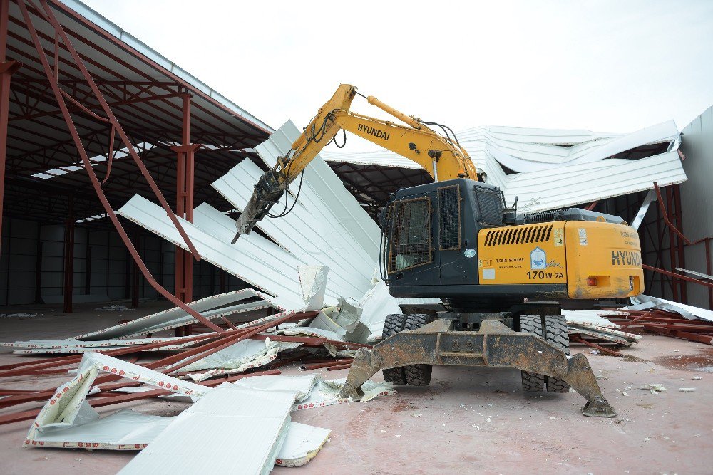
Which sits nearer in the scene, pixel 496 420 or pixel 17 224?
pixel 496 420

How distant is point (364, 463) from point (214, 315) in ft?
23.0

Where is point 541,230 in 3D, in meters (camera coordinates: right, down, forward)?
(2.37, -0.09, 6.22)

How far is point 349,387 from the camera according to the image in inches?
239

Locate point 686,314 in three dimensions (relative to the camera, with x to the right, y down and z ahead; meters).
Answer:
(8.50, 1.99, 12.50)

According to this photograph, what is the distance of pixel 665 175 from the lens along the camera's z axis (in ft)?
51.5

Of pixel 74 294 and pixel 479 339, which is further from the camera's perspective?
pixel 74 294

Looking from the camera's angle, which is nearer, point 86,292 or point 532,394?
point 532,394

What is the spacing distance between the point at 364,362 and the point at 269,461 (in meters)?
2.36

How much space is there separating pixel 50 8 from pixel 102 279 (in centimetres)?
3267

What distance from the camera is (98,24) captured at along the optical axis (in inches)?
426

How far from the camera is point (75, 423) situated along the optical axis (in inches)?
182

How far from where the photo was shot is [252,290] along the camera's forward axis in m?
10.4

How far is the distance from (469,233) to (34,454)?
17.6 feet

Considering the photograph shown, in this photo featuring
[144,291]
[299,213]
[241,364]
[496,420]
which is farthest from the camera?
[144,291]

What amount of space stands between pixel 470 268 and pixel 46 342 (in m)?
8.38

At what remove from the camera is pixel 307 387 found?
603 centimetres

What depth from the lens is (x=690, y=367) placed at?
8281 millimetres

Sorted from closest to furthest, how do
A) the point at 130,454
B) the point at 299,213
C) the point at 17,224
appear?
the point at 130,454 → the point at 299,213 → the point at 17,224

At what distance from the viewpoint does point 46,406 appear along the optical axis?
4406mm

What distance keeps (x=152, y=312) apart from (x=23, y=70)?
12.7 metres

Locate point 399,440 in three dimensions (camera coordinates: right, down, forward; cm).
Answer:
(42, 196, 468)

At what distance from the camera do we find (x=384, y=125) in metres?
9.39
